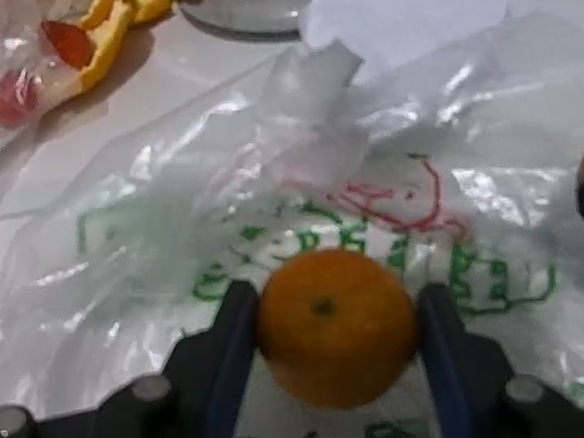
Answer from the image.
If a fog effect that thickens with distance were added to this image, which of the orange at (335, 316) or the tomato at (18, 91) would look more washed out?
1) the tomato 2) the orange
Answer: 1
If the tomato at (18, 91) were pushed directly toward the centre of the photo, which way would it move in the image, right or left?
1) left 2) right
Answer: 2
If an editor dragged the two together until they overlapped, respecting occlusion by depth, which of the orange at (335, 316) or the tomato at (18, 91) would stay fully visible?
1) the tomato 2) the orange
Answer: 2
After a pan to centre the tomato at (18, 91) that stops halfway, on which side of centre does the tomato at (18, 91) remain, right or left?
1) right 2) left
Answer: 2
